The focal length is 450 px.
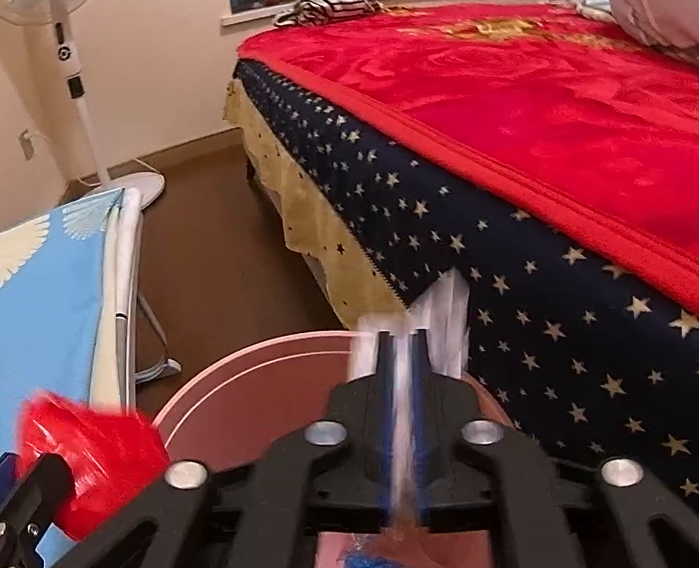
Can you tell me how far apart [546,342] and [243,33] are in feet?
5.355

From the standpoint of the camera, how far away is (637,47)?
503mm

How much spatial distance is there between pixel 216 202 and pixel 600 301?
51.71 inches

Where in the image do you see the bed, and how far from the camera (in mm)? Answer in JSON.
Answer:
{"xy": [619, 167], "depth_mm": 202}

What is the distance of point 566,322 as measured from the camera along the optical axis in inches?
7.38

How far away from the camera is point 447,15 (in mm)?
856

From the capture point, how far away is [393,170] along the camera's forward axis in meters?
0.309

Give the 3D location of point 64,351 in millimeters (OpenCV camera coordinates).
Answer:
(-257, 66, 344)

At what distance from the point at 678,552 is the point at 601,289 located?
0.141 meters

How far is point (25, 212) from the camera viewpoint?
3.516 ft

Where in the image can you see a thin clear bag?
(447, 318)

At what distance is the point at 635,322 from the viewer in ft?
0.498

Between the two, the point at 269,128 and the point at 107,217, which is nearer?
the point at 107,217

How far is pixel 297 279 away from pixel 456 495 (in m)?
0.955

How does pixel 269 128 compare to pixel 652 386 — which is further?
pixel 269 128

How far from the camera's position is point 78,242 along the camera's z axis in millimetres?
486

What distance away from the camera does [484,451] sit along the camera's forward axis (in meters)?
0.072

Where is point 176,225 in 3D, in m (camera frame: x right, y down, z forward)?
(-0.516, -0.161, 1.256)
